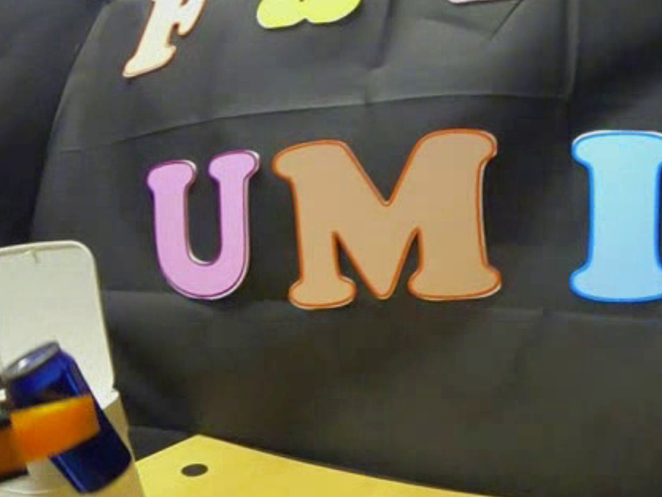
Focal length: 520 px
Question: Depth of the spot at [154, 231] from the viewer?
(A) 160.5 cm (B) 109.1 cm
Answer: B

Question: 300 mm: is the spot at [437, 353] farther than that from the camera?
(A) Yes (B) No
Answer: A

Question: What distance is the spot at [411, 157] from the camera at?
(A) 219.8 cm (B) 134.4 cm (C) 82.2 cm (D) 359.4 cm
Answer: C

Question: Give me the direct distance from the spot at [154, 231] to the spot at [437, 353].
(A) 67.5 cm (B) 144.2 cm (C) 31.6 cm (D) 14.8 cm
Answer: A

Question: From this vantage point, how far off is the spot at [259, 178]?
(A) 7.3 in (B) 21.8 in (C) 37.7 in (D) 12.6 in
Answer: C

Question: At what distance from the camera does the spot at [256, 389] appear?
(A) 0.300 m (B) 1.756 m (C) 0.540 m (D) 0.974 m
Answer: D

